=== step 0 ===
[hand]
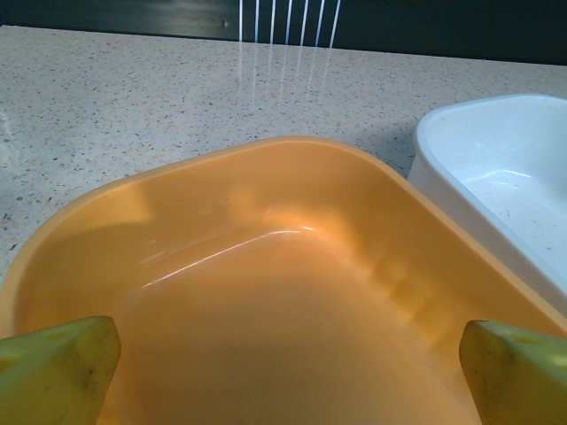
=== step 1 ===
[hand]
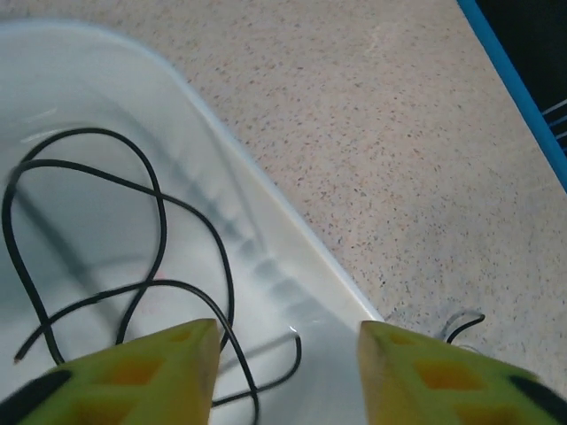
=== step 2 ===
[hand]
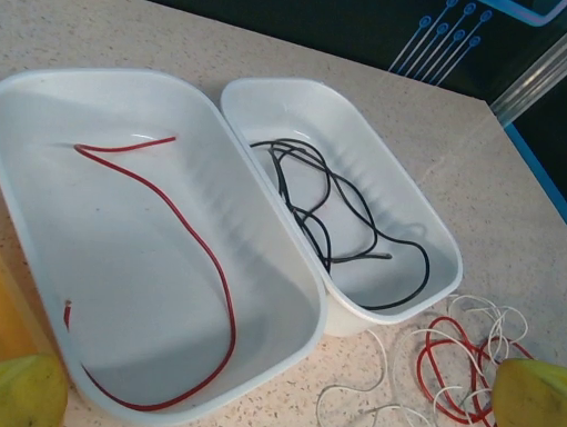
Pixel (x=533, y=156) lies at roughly 79 cm from the camera.
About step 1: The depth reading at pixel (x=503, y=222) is 33 cm.
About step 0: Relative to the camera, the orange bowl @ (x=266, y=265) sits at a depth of 19 cm.
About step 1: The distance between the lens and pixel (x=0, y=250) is 16 cm.
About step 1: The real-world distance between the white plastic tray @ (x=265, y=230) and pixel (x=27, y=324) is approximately 12 cm.
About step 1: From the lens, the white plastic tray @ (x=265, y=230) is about 18 cm away.
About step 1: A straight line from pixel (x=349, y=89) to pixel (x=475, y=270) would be 19 cm long.
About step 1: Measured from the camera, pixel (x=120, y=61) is 16 cm away.
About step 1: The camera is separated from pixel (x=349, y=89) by 30 cm.
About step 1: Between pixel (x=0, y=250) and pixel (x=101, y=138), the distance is 7 cm.
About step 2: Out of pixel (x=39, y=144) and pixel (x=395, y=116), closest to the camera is pixel (x=39, y=144).
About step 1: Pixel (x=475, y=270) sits 30 cm from the camera.
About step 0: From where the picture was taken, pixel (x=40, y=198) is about 22 cm away.
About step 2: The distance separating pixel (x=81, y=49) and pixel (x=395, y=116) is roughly 41 cm.
